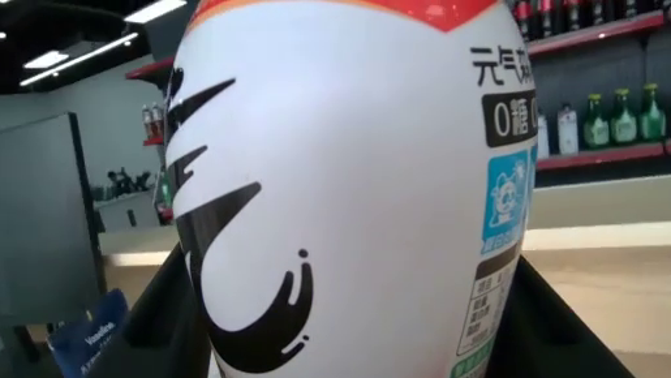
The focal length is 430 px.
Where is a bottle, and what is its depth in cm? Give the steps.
Position in the image: (296, 295)
Opposite edges: (177, 224), (524, 224)
Size in pixels = 524 - 177 = 347 px
Actual size: about 6.1 cm
Distance = focal length * actual size / size in pixels = 430 * 6.1 / 347 = 7.6 cm
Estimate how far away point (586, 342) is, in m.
0.080
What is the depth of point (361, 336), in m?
0.071
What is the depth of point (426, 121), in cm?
6.0
